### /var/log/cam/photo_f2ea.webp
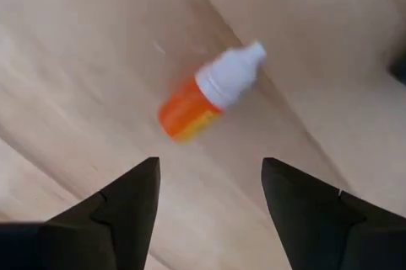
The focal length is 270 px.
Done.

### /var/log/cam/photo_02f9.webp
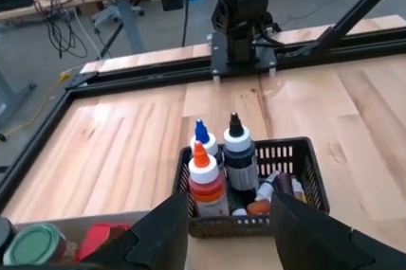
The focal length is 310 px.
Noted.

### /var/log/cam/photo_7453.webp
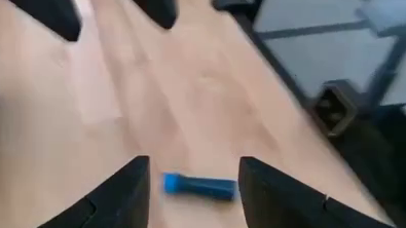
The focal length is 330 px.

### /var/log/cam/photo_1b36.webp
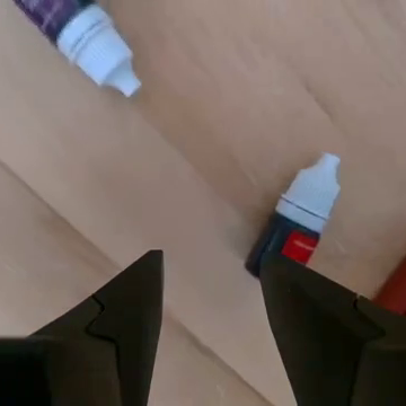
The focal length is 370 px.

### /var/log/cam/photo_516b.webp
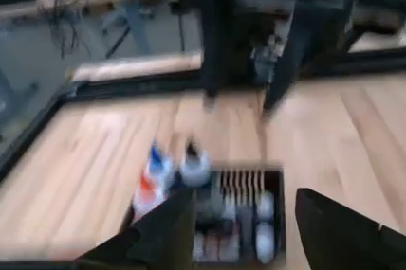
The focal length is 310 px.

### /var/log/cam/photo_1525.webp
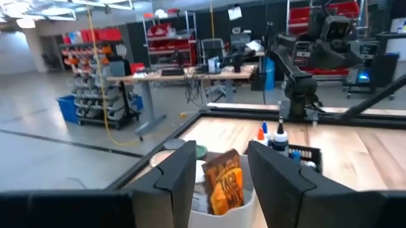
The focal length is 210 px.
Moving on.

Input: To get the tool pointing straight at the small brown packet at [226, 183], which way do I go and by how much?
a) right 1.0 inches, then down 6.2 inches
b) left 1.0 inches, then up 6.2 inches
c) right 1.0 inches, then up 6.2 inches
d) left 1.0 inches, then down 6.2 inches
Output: a
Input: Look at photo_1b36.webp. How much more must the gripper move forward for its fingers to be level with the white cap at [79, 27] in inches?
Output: 1.0 inches
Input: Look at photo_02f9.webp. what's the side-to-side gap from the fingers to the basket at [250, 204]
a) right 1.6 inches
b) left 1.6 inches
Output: a
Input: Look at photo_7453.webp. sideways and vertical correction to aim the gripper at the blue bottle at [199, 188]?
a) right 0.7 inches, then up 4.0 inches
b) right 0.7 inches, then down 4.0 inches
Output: b
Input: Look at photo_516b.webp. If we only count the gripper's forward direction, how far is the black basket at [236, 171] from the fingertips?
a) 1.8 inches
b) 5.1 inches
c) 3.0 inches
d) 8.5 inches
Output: d
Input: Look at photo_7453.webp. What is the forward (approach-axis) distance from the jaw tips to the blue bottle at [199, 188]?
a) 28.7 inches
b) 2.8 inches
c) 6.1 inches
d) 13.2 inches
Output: c
